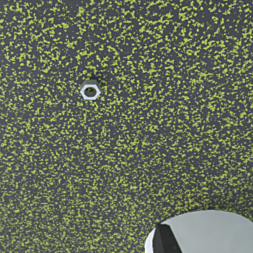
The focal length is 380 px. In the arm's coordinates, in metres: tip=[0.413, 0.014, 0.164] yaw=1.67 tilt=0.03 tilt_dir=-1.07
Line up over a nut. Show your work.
Nut: pixel (92, 94)
Going straight down, the gripper lands at: (61, 80)
Error right in the image: about 0.017 m
Error up in the image: about -0.007 m
Image right, in the arm's axes = (cos(yaw), sin(yaw)) = (cos(1.67), sin(1.67)) = (-0.099, 0.995)
Image up, in the arm's axes = (-sin(yaw), cos(yaw)) = (-0.995, -0.099)
Move = error right * image right + error up * image up = 0.017 * (-0.099, 0.995) + (-0.007) * (-0.995, -0.099) = (0.005, 0.018) m
Target = tip + move = (0.413, 0.014) + (0.005, 0.018) = (0.418, 0.032) m
Distance to move = sqrt(0.005^2 + 0.018^2) = 0.019 m
Lined up before moving (within 0.02 m)? 0.019 < 0.02, so yes
